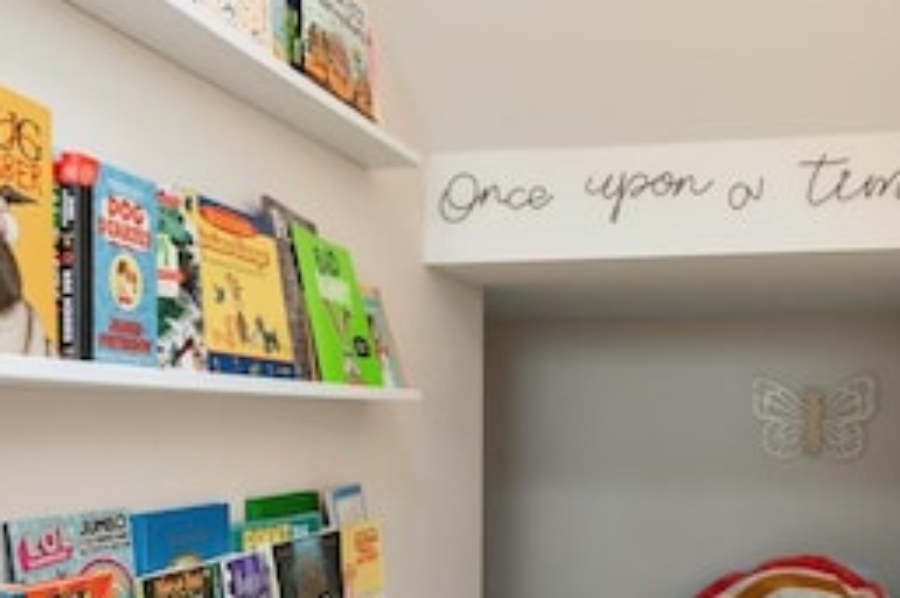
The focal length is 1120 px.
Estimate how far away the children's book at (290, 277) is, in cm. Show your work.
Opposite edges: (272, 196), (313, 379)
Physical span: about 29.8 cm
Span in pixels = sqrt((313 - 272)^2 + (379 - 196)^2) = 188 px
Distance from the camera = focal length * physical span / span in pixels = 1120 * 29.8 / 188 = 177.5 cm
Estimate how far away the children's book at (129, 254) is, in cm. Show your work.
Opposite edges: (123, 169), (123, 364)
Physical span: about 22.9 cm
Span in pixels = 364 - 169 = 195 px
Distance from the camera = focal length * physical span / span in pixels = 1120 * 22.9 / 195 = 131.5 cm
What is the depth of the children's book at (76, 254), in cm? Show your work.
Opposite edges: (76, 151), (76, 359)
Physical span: about 23.0 cm
Span in pixels = 359 - 151 = 208 px
Distance from the camera = focal length * physical span / span in pixels = 1120 * 23.0 / 208 = 123.8 cm
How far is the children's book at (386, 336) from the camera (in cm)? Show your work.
Opposite edges: (367, 284), (395, 389)
Physical span: about 21.1 cm
Span in pixels = sqrt((395 - 367)^2 + (389 - 284)^2) = 109 px
Distance from the camera = focal length * physical span / span in pixels = 1120 * 21.1 / 109 = 216.8 cm
